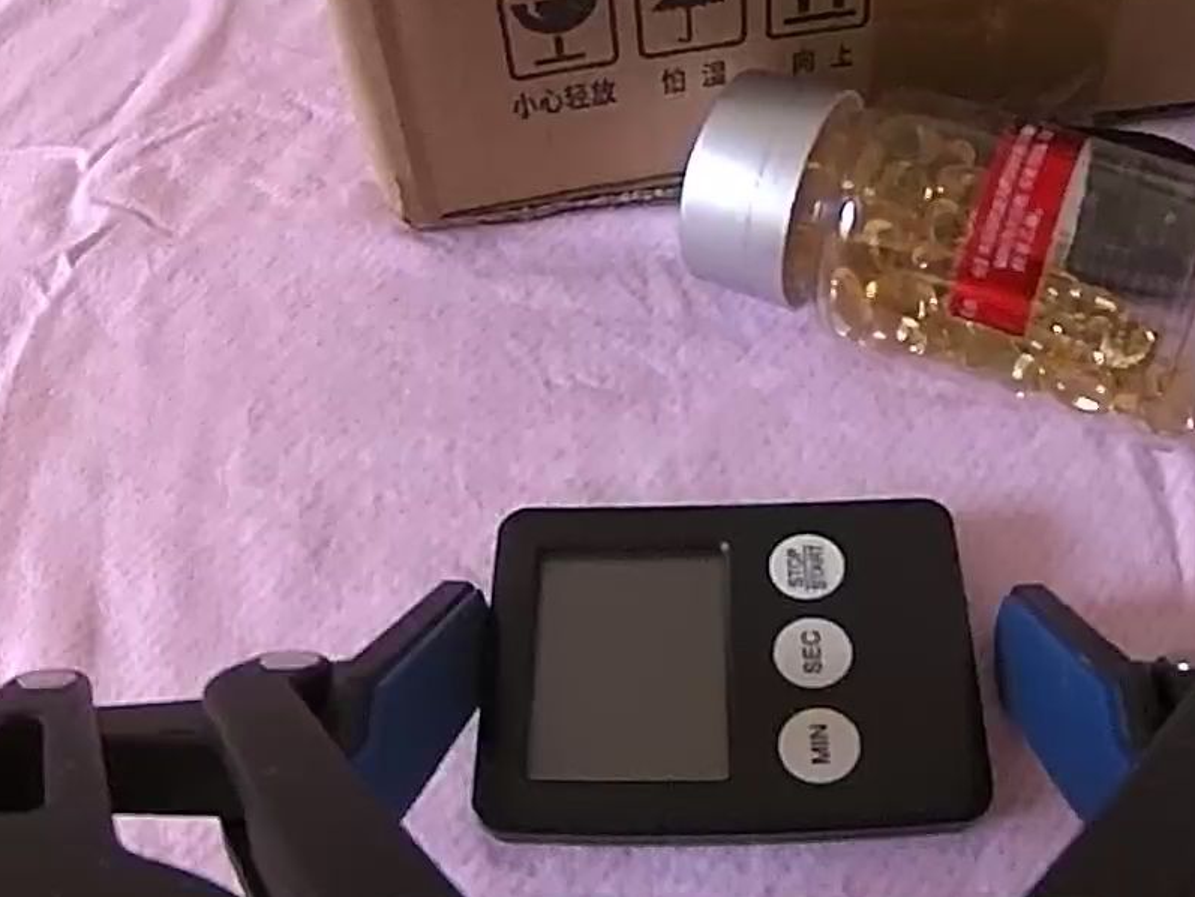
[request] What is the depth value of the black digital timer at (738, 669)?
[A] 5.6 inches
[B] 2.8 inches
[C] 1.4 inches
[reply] A
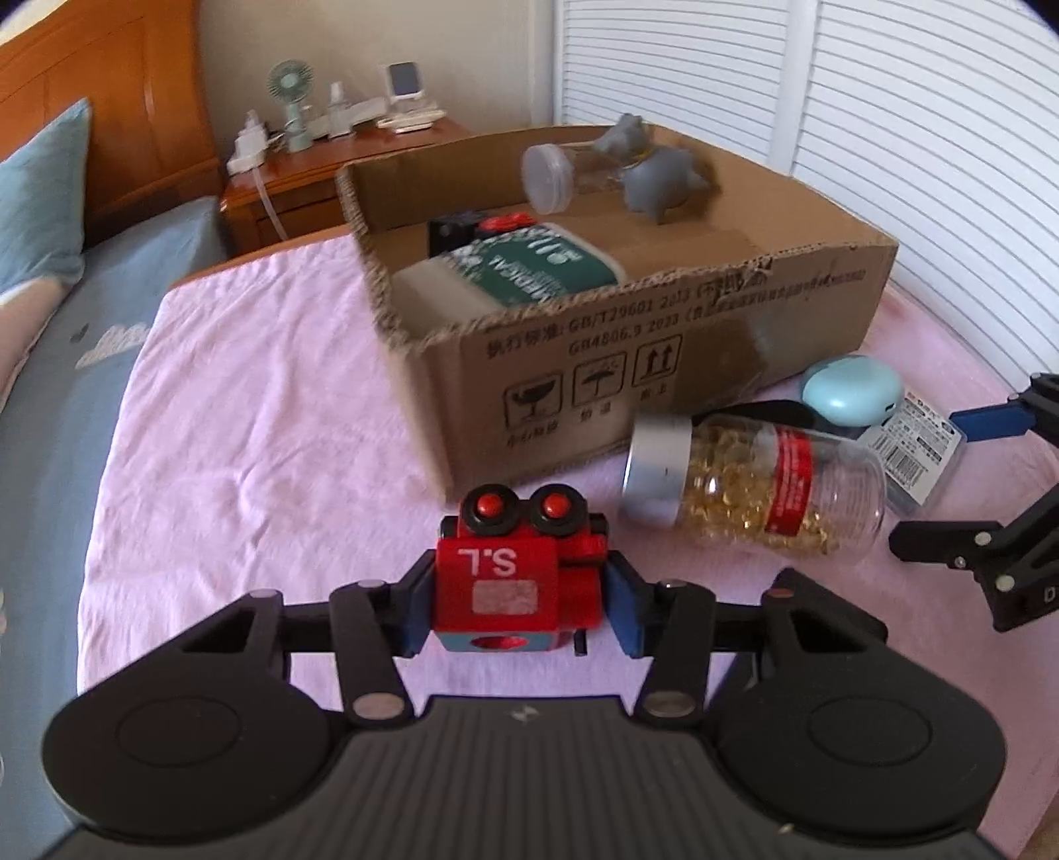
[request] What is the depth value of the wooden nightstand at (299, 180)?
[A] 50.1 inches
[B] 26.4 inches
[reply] B
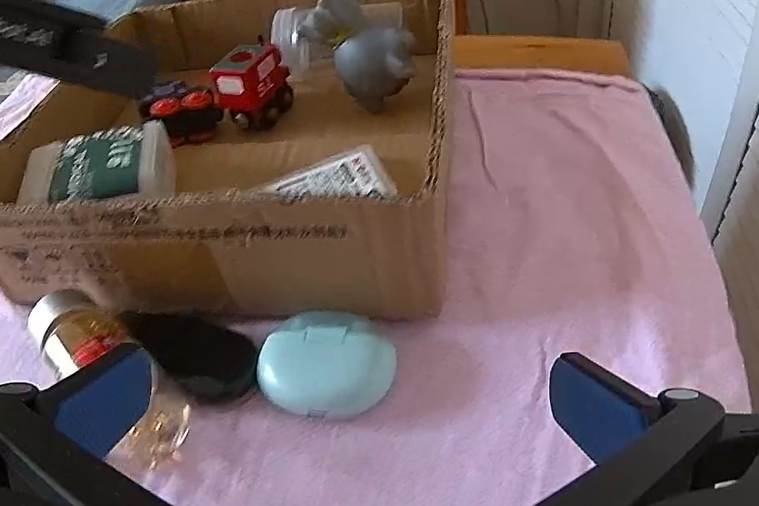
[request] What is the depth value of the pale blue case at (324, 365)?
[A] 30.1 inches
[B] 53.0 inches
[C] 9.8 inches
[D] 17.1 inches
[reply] C
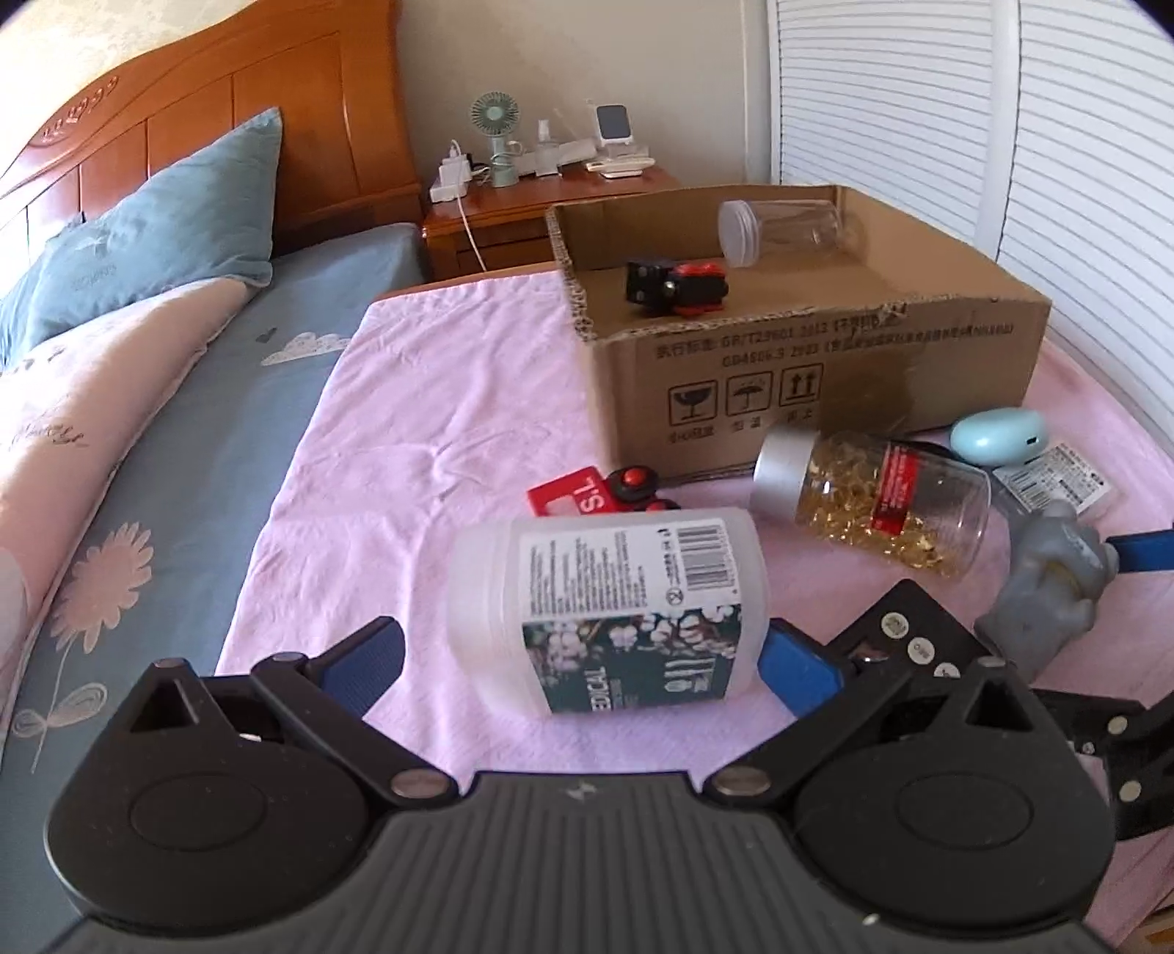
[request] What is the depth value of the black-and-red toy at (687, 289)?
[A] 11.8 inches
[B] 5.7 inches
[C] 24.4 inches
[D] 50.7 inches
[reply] A
